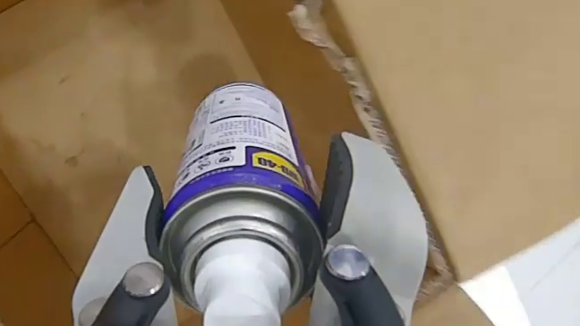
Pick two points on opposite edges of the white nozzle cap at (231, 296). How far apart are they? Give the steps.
True span ~ 2.0 cm
Endpoints: (194, 296), (289, 296)
Span in pixels = 289 - 194 = 95 px
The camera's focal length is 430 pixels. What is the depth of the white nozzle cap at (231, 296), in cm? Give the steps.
Distance = focal length * true span / span in pixels = 430 * 2.0 / 95 = 9.1 cm
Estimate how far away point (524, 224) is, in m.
0.244
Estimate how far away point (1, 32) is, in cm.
31.1
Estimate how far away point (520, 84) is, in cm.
22.4
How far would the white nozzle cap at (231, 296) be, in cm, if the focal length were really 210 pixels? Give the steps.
Distance = focal length * true span / span in pixels = 210 * 2.0 / 95 = 4.4 cm
